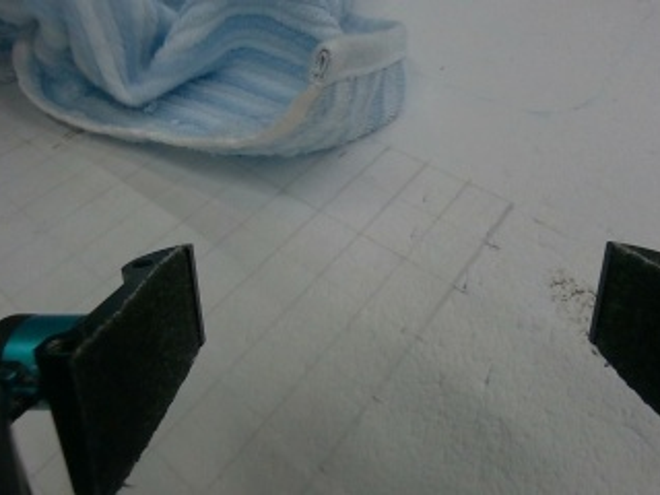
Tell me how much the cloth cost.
Can't tell from the photo.

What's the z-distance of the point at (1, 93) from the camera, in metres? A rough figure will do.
about 0.23 meters

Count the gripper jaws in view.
There are two gripper jaws.

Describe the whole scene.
A crumpled, striped light blue and white cloth lies at the top left of a white surface marked with a faint grid of lines. Two dark gripper jaws reach in from the lower left and right edges, with a teal part visible beside the left one. A patch of small dark specks can be seen near the right jaw.

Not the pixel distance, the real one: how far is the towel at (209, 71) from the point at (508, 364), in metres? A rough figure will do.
about 0.19 meters

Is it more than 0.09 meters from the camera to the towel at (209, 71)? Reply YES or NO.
YES

